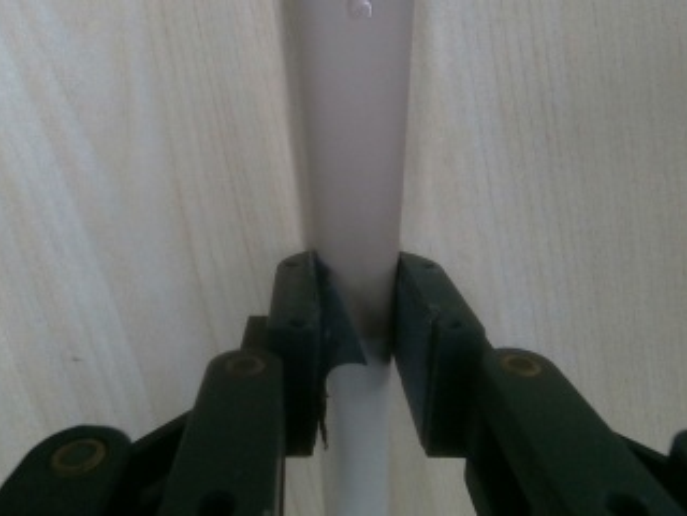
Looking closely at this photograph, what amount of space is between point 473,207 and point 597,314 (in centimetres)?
4.6

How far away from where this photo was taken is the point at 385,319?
0.096 metres

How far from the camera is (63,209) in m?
0.108

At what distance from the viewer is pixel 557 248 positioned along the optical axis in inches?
4.84

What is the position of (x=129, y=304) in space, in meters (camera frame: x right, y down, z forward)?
(-0.055, 0.012, 0.116)

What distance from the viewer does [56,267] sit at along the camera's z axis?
11.1 centimetres

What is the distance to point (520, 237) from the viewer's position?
0.121 metres

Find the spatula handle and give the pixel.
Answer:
(353, 151)

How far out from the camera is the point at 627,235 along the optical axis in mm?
124

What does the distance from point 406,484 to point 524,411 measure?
72mm

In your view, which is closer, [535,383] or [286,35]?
[535,383]

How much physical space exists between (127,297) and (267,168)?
48 millimetres

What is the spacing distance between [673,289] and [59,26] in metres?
0.165

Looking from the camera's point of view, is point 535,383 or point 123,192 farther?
point 123,192

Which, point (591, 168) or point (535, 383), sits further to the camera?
point (591, 168)

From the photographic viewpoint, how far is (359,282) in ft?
0.302

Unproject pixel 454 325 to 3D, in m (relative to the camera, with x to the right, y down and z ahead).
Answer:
(0.018, 0.011, 0.077)

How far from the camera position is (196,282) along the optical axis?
0.116 m
